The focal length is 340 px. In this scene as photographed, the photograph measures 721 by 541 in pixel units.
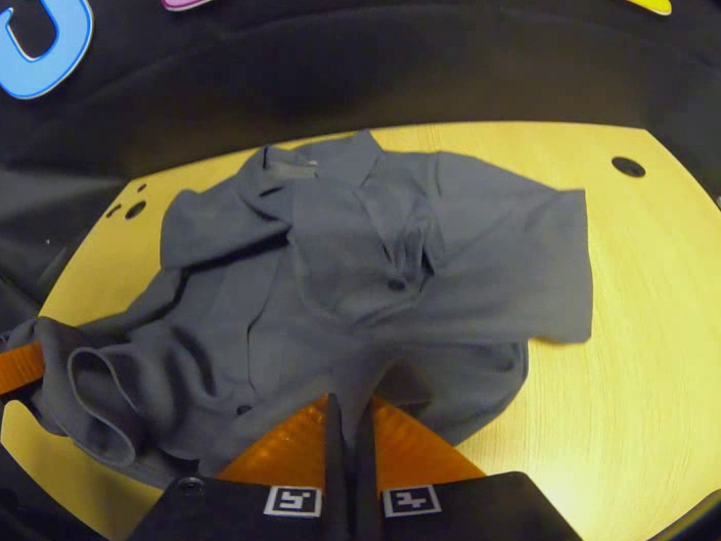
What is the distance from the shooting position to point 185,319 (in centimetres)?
31.9

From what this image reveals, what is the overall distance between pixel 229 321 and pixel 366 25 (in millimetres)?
416

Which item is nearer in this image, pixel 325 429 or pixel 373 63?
pixel 325 429

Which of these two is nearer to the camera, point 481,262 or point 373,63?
point 481,262

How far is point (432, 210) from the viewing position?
0.344 meters

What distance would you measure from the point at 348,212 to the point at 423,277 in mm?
98

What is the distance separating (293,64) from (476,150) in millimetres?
295

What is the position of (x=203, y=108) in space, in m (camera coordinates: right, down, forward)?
(-0.249, -0.292, 0.420)

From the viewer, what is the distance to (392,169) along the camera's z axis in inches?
16.42

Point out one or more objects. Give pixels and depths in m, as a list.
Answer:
- garment [345,282]: 0.265 m

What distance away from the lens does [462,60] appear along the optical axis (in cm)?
33.8

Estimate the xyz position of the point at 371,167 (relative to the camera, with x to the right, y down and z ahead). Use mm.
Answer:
(16, -160, 428)

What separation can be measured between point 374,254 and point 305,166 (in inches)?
10.44

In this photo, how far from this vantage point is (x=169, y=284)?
1.070ft

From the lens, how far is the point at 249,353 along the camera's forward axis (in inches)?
10.97

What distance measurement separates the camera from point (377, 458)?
89 mm

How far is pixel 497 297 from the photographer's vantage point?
0.244 m

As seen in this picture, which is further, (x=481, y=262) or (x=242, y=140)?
(x=242, y=140)
